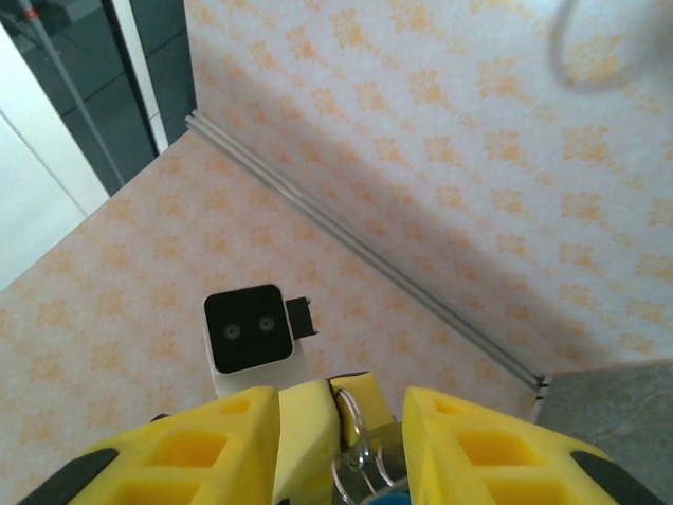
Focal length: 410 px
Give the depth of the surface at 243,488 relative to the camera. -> 63 millimetres from the camera.
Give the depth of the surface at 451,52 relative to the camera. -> 457 millimetres from the camera.
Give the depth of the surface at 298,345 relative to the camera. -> 226 millimetres from the camera.
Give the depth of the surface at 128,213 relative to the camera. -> 825 millimetres from the camera.
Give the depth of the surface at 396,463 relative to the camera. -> 116 millimetres from the camera.
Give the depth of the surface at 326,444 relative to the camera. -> 123 millimetres from the camera.
